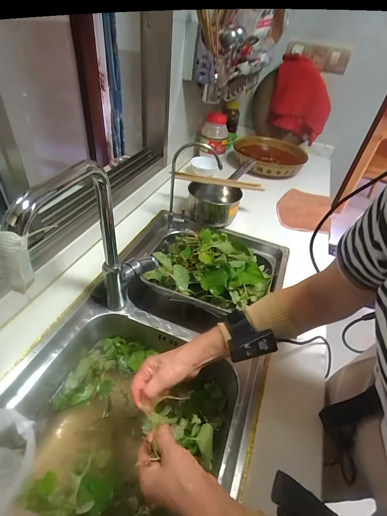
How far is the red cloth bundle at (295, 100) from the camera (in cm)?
118.8
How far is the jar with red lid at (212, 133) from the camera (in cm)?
112.3
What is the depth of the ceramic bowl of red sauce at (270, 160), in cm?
119.5
